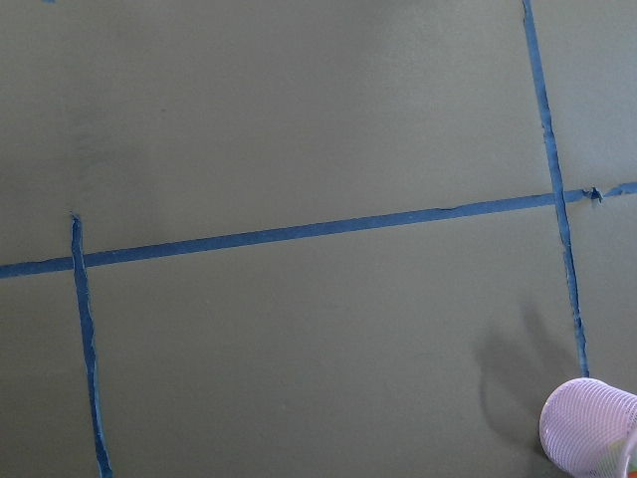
sensor-to-spot at x=379, y=97 distance: 39.0 centimeters
the spot at x=544, y=220 distance from lens: 40.2 centimeters
the spot at x=544, y=220 distance from the spot at x=423, y=360: 16.1 centimeters
the spot at x=314, y=452 camera distance: 36.9 centimeters
depth of the spot at x=190, y=442: 35.9 centimeters
